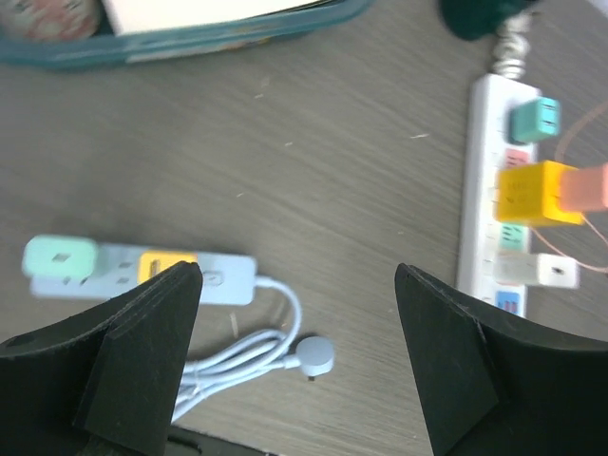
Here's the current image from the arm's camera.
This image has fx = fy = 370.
Starting at the camera, which would the arm touch after the longer straight move, the mint plug at (59, 258) or the teal plug at (534, 120)? The teal plug
If the column index for the mint plug at (59, 258) were accidentally copied from the teal plug at (534, 120), would it be too small or too large, with columns numbered left to right? Too large
If the picture were mirrored horizontally, on which side of the teal plug at (534, 120) would the mint plug at (59, 258) show up, right or left? Right
